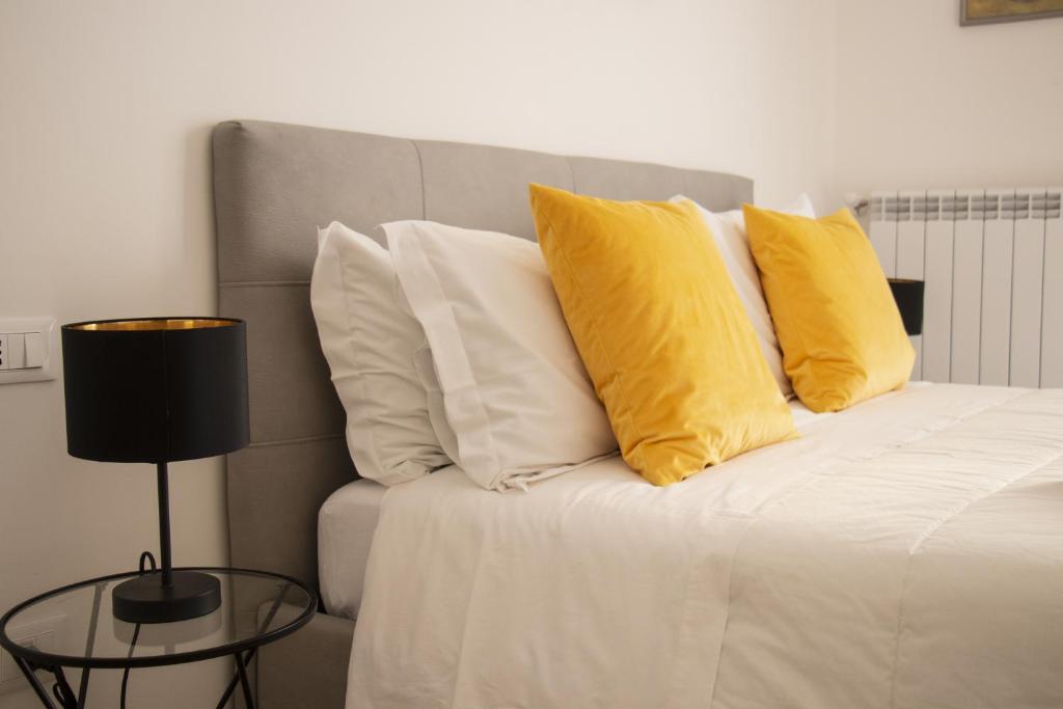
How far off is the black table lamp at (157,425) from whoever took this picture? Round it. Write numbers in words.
two hundred sixteen centimetres
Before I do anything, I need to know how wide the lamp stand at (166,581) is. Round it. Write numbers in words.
fourteen centimetres
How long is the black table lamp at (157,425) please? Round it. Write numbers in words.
forty-two centimetres
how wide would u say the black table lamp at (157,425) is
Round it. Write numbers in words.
twenty-four centimetres
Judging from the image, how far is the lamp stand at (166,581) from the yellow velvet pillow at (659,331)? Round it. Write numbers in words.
eighty-six centimetres
